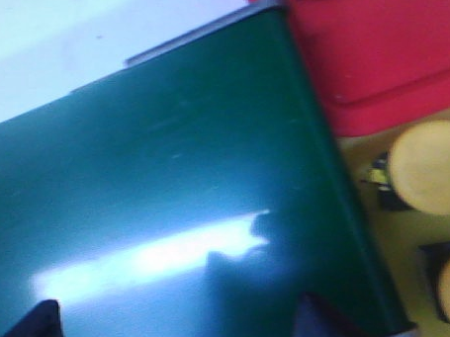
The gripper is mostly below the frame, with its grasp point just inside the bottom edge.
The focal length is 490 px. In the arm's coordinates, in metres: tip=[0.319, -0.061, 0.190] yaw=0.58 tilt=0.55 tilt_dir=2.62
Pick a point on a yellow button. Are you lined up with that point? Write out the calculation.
Yellow button: pixel (439, 162)
Going straight down, the gripper lands at: (250, 300)
Gap right in the image ≈ 0.078 m
Gap up in the image ≈ 0.054 m
Image right, in the arm's axes = (cos(yaw), sin(yaw)) = (cos(0.58), sin(0.58)) = (0.836, 0.548)
Image up, in the arm's axes = (-sin(yaw), cos(yaw)) = (-0.548, 0.836)
Move = gap right × image right + gap up × image up = 0.078 × (0.836, 0.548) + 0.054 × (-0.548, 0.836) = (0.036, 0.088) m
Goal = tip + move = (0.319, -0.061) + (0.036, 0.088) = (0.355, 0.027) m
Distance to move = √(0.036² + 0.088²) = 0.095 m
Lined up (within 0.02 m)? 0.095 ≥ 0.02, so no
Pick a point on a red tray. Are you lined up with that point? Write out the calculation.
Red tray: pixel (400, 48)
Going straight down, the gripper lands at: (250, 300)
Gap right in the image ≈ 0.079 m
Gap up in the image ≈ 0.132 m
Image right, in the arm's axes = (cos(yaw), sin(yaw)) = (cos(0.58), sin(0.58)) = (0.836, 0.548)
Image up, in the arm's axes = (-sin(yaw), cos(yaw)) = (-0.548, 0.836)
Move = gap right × image right + gap up × image up = 0.079 × (0.836, 0.548) + 0.132 × (-0.548, 0.836) = (-0.006, 0.154) m
Goal = tip + move = (0.319, -0.061) + (-0.006, 0.154) = (0.313, 0.093) m
Distance to move = √((-0.006)² + 0.154²) = 0.154 m
Lined up (within 0.02 m)? 0.154 ≥ 0.02, so no
